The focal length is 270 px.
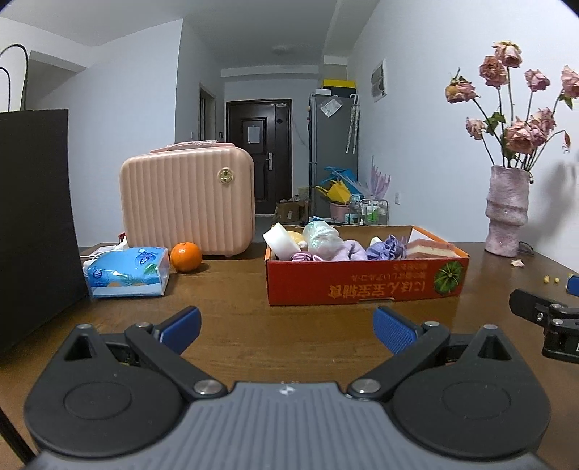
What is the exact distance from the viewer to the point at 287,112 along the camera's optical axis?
4397mm

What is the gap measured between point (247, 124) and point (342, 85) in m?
2.13

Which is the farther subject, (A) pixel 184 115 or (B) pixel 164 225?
(A) pixel 184 115

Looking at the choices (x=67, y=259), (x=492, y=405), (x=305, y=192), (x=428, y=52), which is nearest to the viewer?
(x=492, y=405)

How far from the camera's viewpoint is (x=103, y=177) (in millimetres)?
2507

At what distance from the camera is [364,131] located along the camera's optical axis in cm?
263.0

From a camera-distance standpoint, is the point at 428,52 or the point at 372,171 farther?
the point at 372,171

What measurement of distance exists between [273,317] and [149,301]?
0.657 feet

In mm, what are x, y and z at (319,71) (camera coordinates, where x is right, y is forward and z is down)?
(512, 3753, -2769)

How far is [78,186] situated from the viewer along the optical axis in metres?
2.51

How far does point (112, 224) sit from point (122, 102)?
1.41m

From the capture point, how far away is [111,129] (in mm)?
2358

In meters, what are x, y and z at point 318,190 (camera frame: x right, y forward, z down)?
(0.330, 2.924, -0.564)

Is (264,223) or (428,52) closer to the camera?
(428,52)

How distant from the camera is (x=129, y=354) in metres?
0.08

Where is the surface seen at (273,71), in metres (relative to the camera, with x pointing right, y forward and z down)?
(-0.249, 3.919, -2.878)

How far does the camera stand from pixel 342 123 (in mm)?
2847

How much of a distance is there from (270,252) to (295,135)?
178.57 inches

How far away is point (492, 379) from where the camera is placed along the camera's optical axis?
0.164 ft

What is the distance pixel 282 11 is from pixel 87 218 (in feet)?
10.77

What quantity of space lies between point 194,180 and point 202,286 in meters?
0.22

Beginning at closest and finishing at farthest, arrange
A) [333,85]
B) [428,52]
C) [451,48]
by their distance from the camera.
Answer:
[451,48], [428,52], [333,85]

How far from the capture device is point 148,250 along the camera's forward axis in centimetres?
42.6
